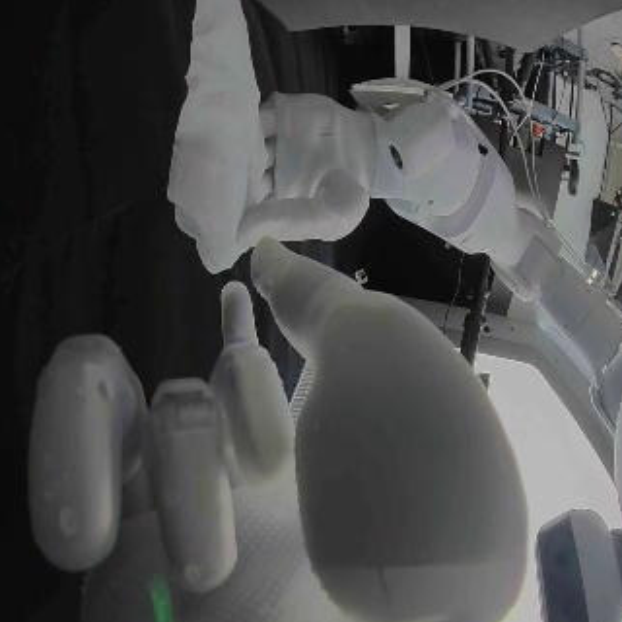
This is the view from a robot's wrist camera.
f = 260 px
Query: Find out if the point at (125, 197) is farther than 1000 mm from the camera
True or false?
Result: False
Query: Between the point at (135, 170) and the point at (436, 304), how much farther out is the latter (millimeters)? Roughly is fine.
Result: 2148
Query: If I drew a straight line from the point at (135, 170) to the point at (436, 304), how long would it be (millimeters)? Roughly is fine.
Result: 2775
